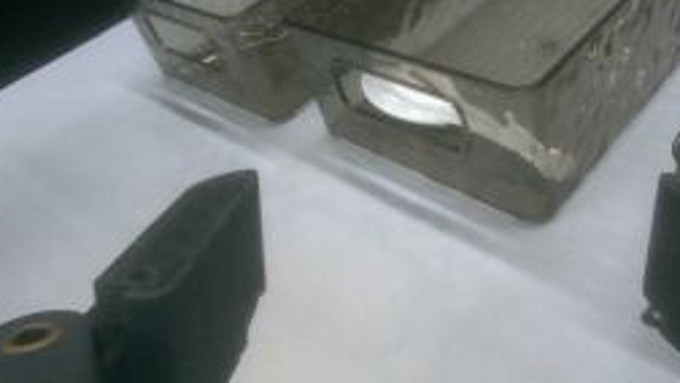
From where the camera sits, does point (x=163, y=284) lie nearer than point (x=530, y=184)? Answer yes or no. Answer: Yes.
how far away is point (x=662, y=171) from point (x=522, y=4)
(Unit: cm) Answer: 18.3 centimetres.
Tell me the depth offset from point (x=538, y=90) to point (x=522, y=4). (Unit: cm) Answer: 18.8 centimetres.
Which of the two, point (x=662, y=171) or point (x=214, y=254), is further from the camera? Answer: Point (x=662, y=171).
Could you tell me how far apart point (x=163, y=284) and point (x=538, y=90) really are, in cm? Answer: 17.2 centimetres.
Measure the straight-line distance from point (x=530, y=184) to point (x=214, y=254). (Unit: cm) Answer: 18.9 centimetres.
